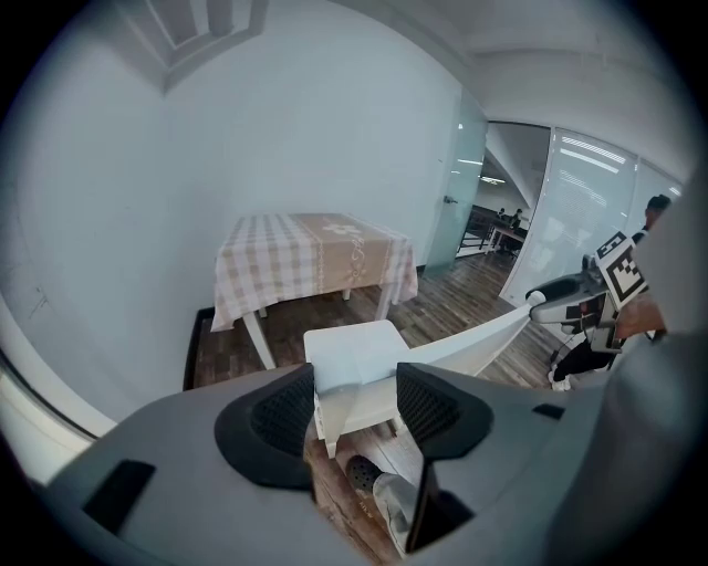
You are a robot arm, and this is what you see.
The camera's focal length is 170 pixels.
Prompt: Relative to the camera, is pixel (392, 208) nearer than pixel (333, 180)?
Response: nope

Prompt: Which is farther away in this picture, pixel (395, 221) or pixel (252, 228)?
Response: pixel (395, 221)

Prompt: Where along the depth axis is pixel (353, 226), counting from the camera? Roughly is fine.
Response: 0.8 m

